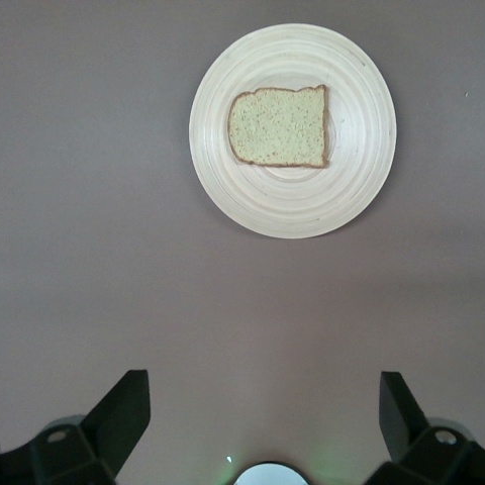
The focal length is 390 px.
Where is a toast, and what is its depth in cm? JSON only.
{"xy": [278, 125], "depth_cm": 57.5}
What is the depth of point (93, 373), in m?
0.694
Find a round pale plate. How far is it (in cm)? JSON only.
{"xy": [358, 182], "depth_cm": 59.0}
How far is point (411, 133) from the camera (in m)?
0.594
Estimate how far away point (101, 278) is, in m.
0.661
